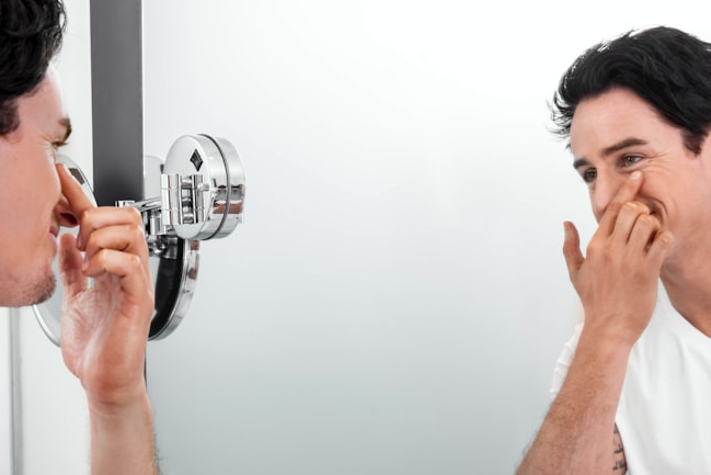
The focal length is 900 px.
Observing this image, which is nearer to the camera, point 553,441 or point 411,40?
point 553,441

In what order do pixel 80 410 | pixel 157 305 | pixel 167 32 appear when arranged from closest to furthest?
pixel 157 305 < pixel 80 410 < pixel 167 32

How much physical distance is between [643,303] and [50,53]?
69 cm

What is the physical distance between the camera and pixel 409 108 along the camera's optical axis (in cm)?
141

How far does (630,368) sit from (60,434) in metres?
0.74

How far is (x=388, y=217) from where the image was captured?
1416 millimetres

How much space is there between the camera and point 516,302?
1422 millimetres

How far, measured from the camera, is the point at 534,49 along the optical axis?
4.63 feet

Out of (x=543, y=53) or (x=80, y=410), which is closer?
(x=80, y=410)

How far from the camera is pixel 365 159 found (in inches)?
55.5

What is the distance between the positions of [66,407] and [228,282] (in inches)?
13.5

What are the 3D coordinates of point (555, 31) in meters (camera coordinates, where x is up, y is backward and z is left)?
(0.32, -1.41, -0.31)

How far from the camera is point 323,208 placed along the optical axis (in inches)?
55.4

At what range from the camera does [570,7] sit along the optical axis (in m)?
1.41

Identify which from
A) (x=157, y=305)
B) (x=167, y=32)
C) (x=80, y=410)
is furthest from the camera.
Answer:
(x=167, y=32)

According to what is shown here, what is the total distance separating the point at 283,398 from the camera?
1.42 m

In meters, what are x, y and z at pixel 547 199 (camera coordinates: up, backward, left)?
(0.06, -1.42, -0.30)

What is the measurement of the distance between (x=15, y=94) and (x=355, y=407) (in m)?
0.86

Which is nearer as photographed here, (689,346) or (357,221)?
(689,346)

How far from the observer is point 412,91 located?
141 cm

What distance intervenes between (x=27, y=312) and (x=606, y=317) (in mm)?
713

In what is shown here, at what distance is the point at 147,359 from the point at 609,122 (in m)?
0.78

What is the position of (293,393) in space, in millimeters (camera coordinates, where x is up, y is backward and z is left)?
(-247, -1417, 99)
